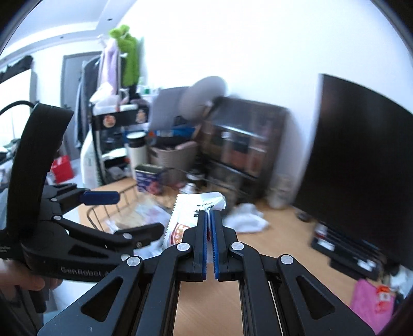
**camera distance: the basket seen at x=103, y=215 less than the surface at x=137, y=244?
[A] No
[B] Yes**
A

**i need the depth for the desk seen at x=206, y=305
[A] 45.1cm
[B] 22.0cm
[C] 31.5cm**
B

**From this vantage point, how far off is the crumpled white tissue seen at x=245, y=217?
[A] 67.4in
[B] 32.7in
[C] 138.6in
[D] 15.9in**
D

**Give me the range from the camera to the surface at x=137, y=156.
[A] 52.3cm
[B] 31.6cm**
A

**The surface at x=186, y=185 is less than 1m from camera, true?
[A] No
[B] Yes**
B

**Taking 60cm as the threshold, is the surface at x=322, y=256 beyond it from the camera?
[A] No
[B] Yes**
A

